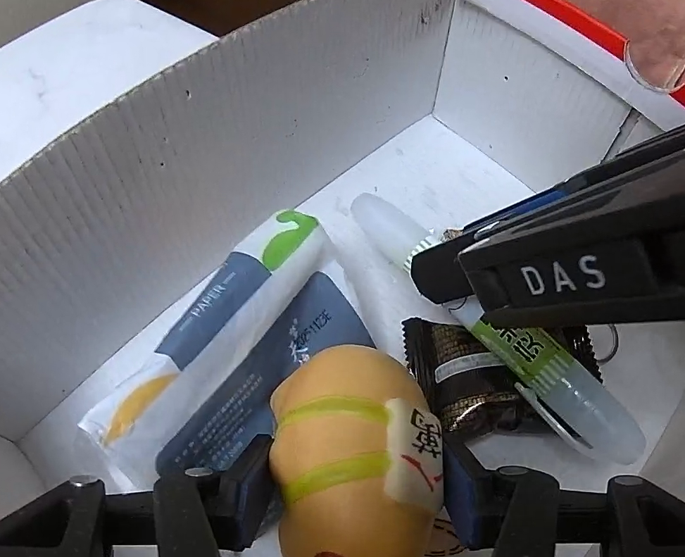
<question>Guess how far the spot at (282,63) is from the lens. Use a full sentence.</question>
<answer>The distance between the lens and the spot at (282,63) is 18.1cm.</answer>
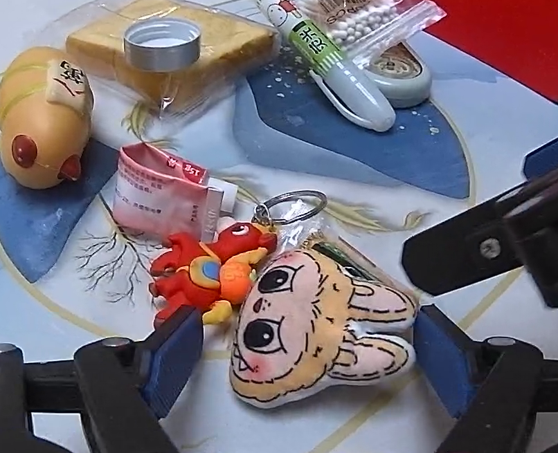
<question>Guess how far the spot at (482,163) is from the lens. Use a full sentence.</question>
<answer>The distance between the lens and the spot at (482,163) is 25.2cm.</answer>
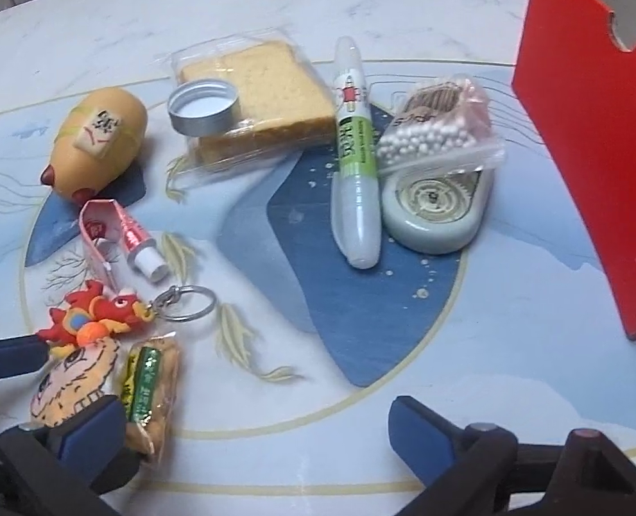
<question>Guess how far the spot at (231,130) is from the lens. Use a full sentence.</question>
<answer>The distance between the lens and the spot at (231,130) is 25.1cm.</answer>
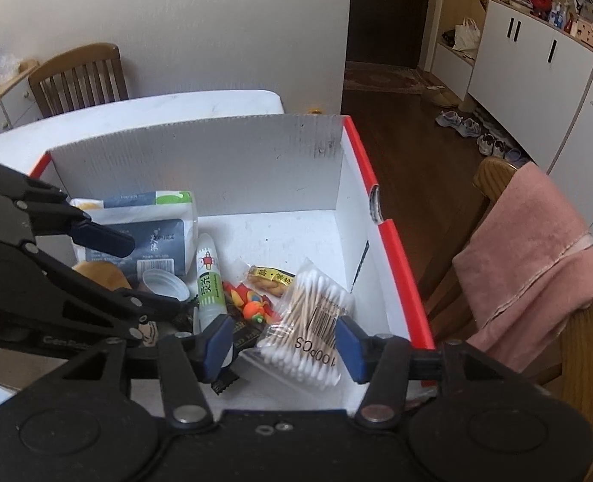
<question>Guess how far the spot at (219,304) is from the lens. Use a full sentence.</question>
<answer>The distance between the lens and the spot at (219,304) is 19.9cm.</answer>
